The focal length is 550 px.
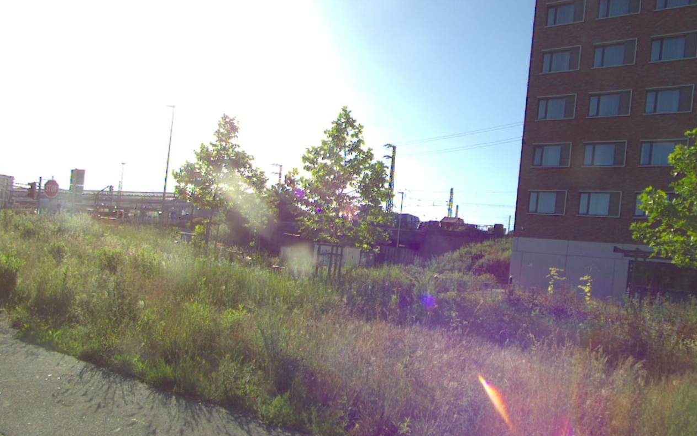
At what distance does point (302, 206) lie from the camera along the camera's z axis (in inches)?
640

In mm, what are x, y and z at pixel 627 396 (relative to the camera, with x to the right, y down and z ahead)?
(2599, 1596, 4881)

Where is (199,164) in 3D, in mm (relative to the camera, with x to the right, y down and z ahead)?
(-6680, -2277, 25066)

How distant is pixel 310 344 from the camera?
680 cm

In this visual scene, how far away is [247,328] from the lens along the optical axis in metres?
6.69

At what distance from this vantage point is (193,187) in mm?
25207

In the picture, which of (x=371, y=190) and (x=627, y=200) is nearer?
(x=371, y=190)

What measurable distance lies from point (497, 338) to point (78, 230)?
56.5 feet

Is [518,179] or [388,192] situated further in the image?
[518,179]

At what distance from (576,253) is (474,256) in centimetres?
1445

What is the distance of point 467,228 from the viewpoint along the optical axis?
55.6 metres

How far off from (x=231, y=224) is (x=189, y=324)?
70.3 metres

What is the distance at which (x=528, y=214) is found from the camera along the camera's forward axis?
3610 centimetres

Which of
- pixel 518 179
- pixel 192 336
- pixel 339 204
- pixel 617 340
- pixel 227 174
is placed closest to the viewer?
pixel 192 336

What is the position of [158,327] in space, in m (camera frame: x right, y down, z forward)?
(-2.16, 1.21, 6.21)

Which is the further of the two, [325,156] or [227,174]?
[227,174]

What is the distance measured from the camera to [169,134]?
110 feet

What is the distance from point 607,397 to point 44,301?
25.0 feet

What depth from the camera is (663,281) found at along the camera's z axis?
103 feet

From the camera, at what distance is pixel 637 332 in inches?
285

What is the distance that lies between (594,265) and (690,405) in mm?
31273

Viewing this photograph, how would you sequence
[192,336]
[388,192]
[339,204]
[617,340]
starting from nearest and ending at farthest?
[192,336], [617,340], [339,204], [388,192]

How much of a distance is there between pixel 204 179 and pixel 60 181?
10.6 m
